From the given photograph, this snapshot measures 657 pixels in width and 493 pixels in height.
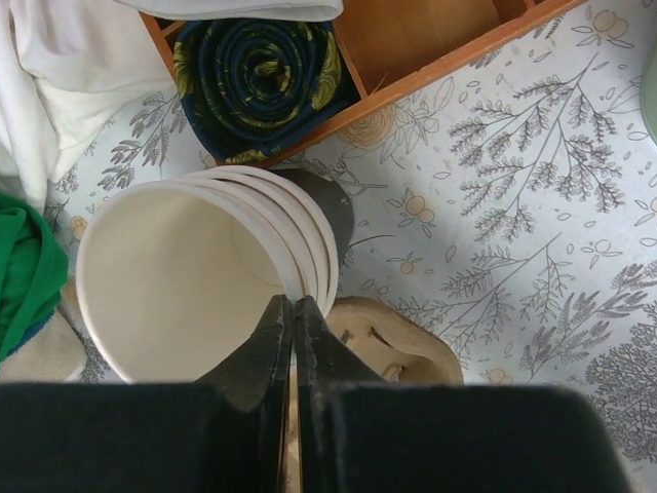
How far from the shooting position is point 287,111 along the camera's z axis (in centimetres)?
23.7

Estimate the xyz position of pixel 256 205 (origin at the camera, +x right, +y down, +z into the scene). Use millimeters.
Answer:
(-24, -13, 143)

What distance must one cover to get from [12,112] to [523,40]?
1.015ft

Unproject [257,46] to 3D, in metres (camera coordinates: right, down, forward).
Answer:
(-0.039, -0.107, 0.236)

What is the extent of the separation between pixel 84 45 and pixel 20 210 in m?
0.123

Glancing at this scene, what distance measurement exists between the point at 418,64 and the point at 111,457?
27.2cm

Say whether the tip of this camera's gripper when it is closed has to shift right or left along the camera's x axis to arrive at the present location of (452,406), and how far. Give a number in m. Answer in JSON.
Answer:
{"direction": "right", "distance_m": 0.020}

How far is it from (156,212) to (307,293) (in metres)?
0.069

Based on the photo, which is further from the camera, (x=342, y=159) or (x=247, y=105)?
(x=342, y=159)

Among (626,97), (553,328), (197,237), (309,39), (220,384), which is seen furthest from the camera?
(553,328)

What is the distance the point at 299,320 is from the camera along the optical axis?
122mm

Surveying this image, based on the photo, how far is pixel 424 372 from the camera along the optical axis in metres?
0.289

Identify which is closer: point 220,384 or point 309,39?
point 220,384

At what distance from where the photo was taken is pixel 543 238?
283 mm

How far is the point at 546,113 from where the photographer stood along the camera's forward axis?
26.5 cm

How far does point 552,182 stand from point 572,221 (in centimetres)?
2.7

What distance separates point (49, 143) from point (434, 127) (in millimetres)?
257

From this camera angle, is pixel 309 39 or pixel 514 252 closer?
pixel 309 39

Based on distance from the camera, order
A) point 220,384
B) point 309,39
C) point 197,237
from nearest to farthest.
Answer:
point 220,384 < point 197,237 < point 309,39

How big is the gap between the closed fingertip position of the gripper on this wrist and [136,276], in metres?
0.076

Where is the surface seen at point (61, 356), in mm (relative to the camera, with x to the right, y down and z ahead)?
(-216, 89, 341)

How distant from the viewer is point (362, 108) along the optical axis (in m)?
0.228

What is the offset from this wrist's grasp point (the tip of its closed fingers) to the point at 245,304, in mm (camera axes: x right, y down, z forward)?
(-28, 7, 60)

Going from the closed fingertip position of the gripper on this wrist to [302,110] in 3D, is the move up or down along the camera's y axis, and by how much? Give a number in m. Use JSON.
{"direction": "up", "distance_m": 0.090}

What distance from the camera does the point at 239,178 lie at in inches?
6.13

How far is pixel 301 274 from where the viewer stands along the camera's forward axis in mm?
147

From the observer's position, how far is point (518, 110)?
267mm
